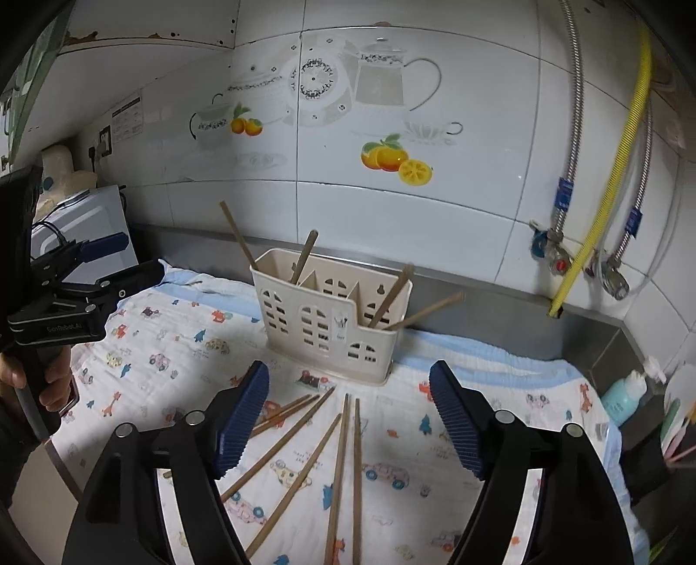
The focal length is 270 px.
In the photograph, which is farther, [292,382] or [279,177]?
[279,177]

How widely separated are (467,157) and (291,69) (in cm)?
28.1

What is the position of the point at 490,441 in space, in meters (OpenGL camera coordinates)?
(0.044, -0.045, -0.066)

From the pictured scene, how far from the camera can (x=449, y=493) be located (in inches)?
8.93

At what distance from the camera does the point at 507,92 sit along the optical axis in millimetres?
220

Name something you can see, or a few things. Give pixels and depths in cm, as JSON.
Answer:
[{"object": "tiled wall", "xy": [392, 217], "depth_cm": 37.5}, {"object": "printed cloth", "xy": [174, 347], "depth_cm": 37.6}, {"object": "cream utensil holder", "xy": [331, 313], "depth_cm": 29.7}]

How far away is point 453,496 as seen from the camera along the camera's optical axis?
22.4cm

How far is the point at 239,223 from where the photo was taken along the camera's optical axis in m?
0.457

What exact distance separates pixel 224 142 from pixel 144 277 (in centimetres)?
34.9

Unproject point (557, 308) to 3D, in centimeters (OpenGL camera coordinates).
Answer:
(34.4, -2.1, -33.9)

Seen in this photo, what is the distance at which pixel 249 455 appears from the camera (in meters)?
0.259

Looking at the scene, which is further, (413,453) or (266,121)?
(266,121)

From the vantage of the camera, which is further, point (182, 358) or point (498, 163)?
point (182, 358)

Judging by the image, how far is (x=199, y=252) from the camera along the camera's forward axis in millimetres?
489

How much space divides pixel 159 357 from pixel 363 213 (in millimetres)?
404

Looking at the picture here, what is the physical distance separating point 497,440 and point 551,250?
0.313 m

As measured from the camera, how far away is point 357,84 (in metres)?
0.275

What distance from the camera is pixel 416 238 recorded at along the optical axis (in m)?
0.382
